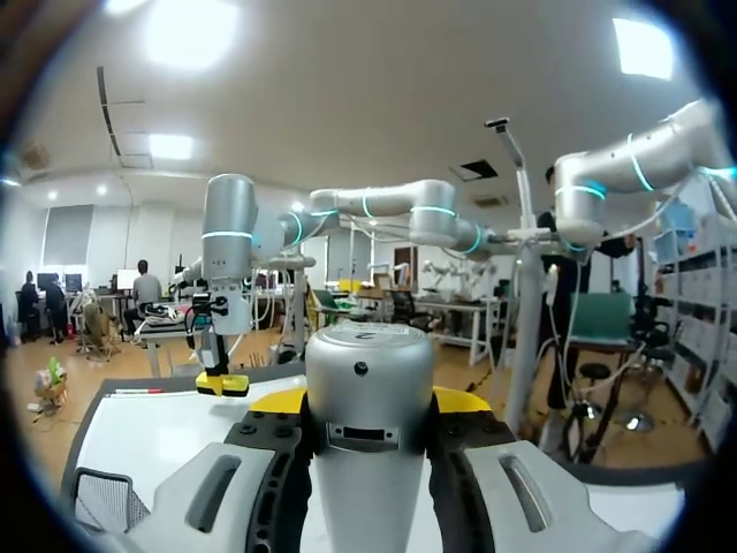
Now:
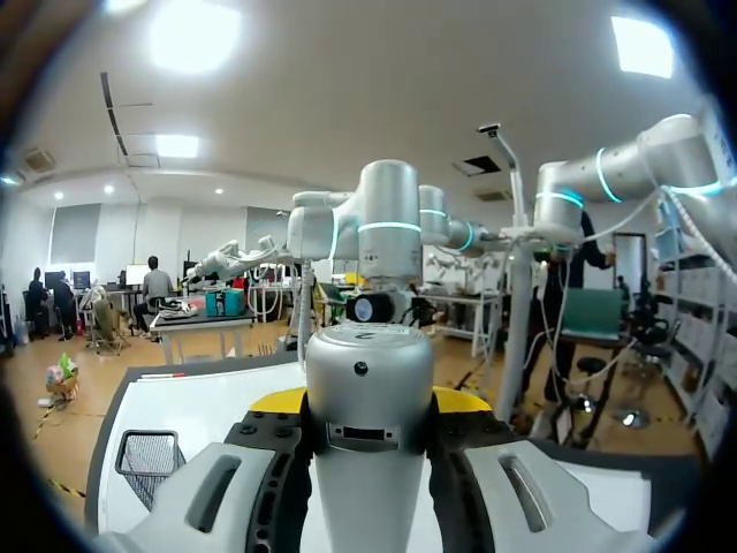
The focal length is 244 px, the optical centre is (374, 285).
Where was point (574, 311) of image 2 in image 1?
[584, 316]
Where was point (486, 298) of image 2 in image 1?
[483, 305]
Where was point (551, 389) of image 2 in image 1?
[557, 398]
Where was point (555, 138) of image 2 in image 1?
[554, 142]
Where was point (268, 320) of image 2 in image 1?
[260, 328]
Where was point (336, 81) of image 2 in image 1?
[333, 80]
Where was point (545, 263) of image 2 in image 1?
[555, 266]
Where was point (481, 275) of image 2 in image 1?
[479, 282]
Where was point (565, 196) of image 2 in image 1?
[589, 189]
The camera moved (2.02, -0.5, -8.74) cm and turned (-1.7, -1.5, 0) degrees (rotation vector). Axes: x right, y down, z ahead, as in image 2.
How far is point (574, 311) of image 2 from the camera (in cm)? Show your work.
In image 1: (584, 316)
Lens distortion: too large to triangulate
Depth by eye ≈ 96.7 cm
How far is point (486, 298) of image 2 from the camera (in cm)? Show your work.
In image 1: (483, 305)
Lens distortion: too large to triangulate
Depth by eye ≈ 302.9 cm
